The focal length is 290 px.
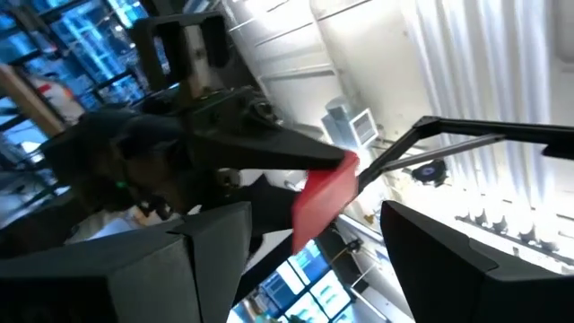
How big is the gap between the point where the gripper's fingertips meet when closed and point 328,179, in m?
0.042

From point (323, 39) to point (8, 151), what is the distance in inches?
123.55

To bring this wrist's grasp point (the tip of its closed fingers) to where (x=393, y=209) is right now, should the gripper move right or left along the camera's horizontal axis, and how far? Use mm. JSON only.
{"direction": "right", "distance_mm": 24}

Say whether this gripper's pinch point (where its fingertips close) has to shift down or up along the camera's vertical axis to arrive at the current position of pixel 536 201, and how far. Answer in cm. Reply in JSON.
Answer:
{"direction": "down", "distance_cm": 25.7}

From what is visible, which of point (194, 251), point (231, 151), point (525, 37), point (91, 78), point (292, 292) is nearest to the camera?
point (194, 251)

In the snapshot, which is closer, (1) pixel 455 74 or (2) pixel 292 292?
(1) pixel 455 74

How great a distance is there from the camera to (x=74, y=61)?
3712 mm

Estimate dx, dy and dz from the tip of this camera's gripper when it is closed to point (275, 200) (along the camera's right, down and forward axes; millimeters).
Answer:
(-19, 4, 79)

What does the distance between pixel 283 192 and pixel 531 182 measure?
8.517ft

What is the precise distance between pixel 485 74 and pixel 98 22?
14.902ft

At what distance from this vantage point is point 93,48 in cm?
382.2

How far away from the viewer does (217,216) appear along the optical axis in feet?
0.277

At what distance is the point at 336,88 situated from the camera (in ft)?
12.308

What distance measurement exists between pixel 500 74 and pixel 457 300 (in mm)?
2114

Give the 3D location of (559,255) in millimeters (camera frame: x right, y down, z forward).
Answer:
(2111, 713, 2258)

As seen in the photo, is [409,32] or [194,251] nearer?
[194,251]

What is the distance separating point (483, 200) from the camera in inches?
102.17

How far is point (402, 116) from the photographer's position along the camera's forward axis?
3098 mm

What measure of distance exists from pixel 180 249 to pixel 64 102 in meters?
2.319

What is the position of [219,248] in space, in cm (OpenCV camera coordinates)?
(-1.8, 2.2, 7.5)

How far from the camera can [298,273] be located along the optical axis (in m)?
4.722

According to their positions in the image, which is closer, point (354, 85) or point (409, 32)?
point (409, 32)

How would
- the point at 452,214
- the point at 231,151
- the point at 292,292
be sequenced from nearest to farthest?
the point at 231,151 → the point at 452,214 → the point at 292,292

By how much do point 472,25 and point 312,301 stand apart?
14.411 ft

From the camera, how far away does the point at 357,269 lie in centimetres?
522.0

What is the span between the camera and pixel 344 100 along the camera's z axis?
3.700m

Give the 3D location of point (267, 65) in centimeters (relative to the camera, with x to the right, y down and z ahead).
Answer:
(-37.9, -167.6, 495.1)
